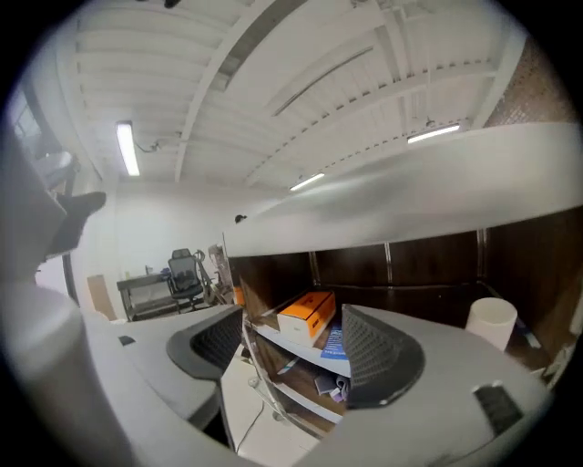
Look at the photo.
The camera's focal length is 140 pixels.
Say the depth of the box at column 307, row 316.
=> 27.3 cm
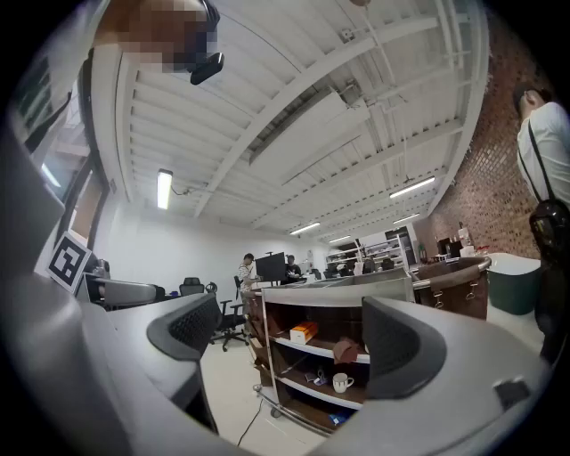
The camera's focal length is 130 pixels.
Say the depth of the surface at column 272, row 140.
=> 143.7 cm
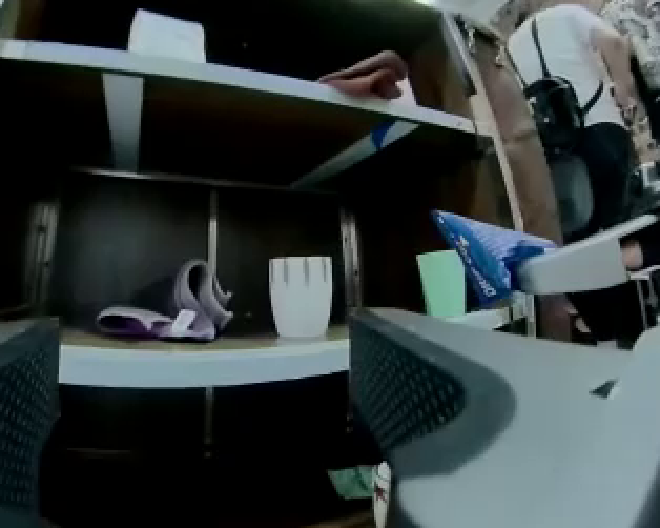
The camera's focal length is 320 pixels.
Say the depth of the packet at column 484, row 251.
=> 26.1 cm
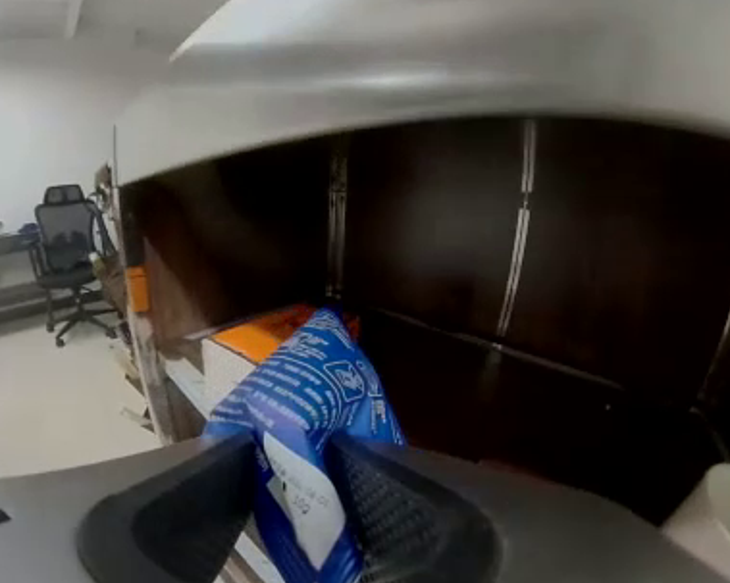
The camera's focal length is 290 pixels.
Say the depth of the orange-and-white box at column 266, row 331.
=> 26.9 cm
